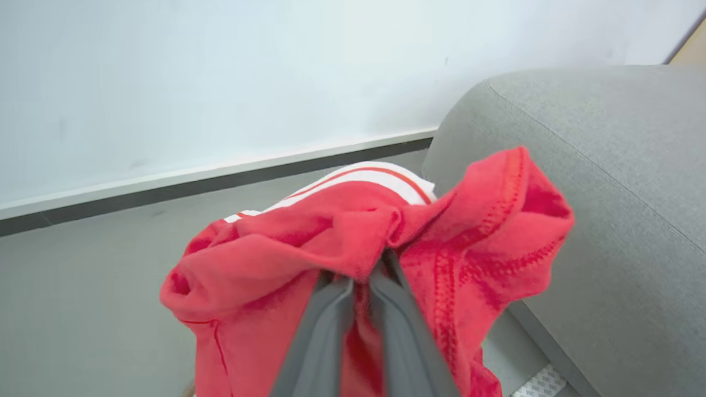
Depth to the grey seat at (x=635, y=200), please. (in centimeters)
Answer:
34.5 centimeters
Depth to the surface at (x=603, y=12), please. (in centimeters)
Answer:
84.7 centimeters
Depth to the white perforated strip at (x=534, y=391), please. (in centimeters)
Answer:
47.5 centimeters
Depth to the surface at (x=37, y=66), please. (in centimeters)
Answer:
40.3 centimeters
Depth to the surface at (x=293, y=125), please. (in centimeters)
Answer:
66.6 centimeters
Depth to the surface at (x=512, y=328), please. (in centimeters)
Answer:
55.1 centimeters
